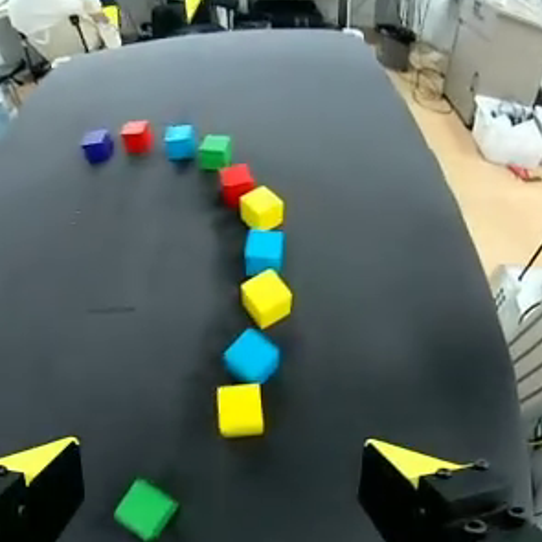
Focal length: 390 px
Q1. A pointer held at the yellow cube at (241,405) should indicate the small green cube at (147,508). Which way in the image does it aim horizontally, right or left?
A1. left

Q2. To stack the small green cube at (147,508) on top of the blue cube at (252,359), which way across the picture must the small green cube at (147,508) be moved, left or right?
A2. right

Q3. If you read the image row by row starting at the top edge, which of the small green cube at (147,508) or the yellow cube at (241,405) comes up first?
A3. the yellow cube

